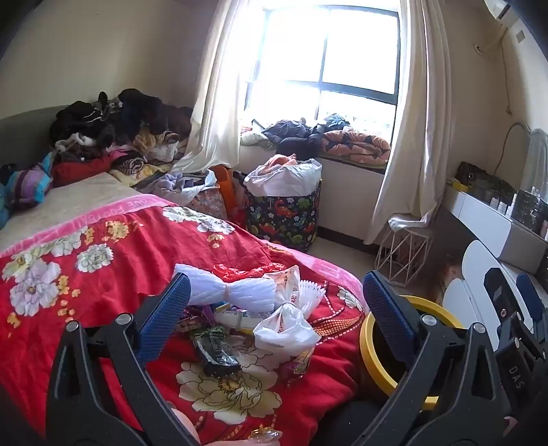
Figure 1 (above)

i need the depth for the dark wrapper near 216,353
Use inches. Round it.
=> Roughly 8 in.
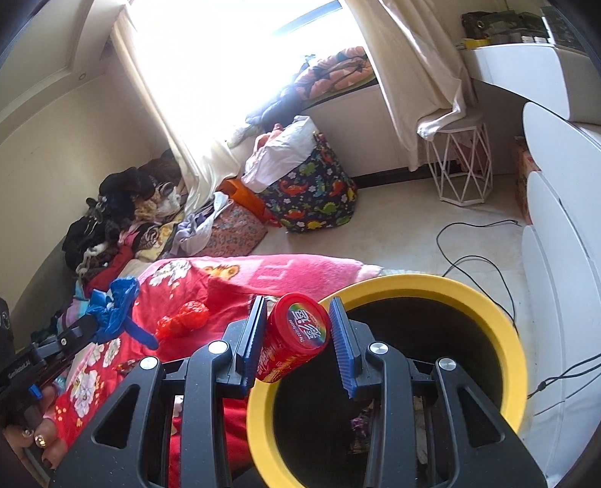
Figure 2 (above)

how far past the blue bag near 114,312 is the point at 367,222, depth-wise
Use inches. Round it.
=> Roughly 44 in.
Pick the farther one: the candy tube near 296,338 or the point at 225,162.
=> The point at 225,162.
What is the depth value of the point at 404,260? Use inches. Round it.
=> Roughly 37 in.
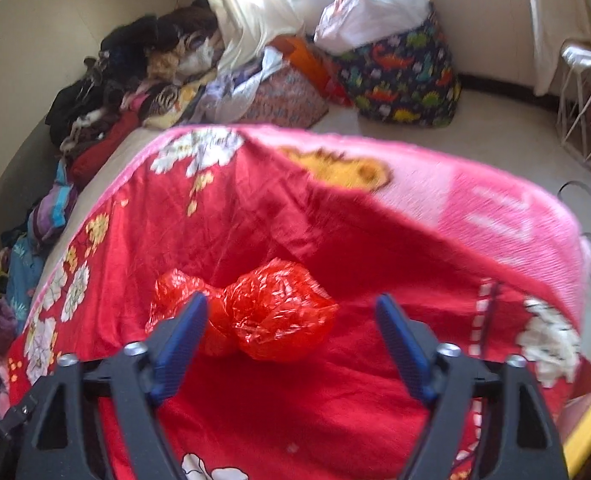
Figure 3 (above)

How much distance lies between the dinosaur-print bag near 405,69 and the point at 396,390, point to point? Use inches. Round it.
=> Roughly 38 in.
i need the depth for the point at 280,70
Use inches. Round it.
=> Roughly 42 in.
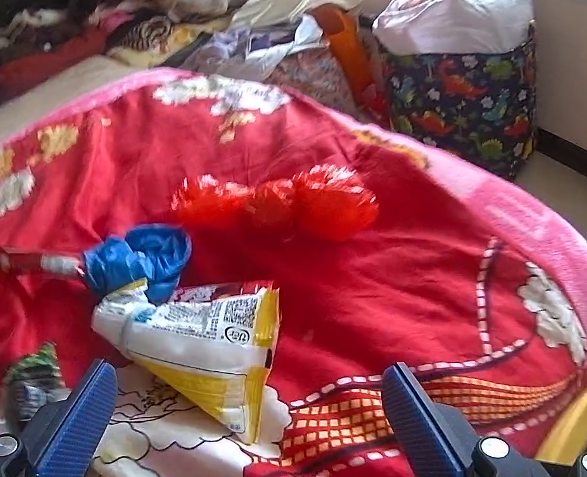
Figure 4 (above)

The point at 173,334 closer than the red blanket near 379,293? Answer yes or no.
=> Yes.
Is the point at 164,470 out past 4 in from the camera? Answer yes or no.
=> Yes.
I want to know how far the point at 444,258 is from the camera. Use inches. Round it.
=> Roughly 10 in.
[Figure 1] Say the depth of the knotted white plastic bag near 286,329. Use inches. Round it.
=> Roughly 9 in.
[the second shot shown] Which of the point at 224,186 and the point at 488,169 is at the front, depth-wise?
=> The point at 488,169.
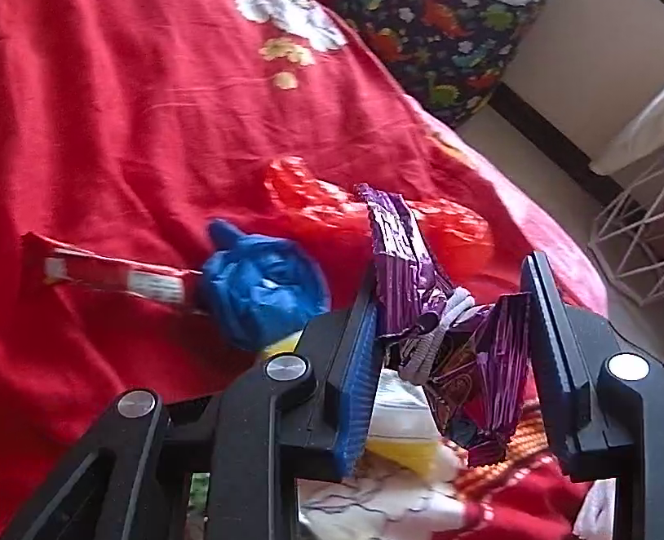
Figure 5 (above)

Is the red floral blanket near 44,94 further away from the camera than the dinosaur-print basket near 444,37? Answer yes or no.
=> No.
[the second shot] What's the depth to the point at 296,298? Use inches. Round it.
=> Roughly 5 in.
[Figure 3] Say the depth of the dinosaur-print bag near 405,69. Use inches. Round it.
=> Roughly 28 in.
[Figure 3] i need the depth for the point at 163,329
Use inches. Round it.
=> Roughly 3 in.
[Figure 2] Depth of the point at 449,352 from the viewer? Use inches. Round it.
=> Roughly 9 in.
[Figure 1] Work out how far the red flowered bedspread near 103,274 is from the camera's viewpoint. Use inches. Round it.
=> Roughly 12 in.
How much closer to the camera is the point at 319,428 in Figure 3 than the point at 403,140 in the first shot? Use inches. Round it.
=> 39 in.
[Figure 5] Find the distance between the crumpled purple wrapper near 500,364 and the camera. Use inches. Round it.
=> Roughly 4 in.
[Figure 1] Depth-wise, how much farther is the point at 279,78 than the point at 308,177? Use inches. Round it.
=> Roughly 34 in.
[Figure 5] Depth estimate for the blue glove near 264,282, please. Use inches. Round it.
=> Roughly 9 in.
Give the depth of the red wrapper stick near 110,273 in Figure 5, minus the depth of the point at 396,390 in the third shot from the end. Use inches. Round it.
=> 3 in.
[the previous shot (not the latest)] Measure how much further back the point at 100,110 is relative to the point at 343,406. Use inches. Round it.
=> Roughly 15 in.
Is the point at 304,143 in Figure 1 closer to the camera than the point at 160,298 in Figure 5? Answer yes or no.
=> No.
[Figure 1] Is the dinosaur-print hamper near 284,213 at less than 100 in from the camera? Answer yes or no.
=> Yes.
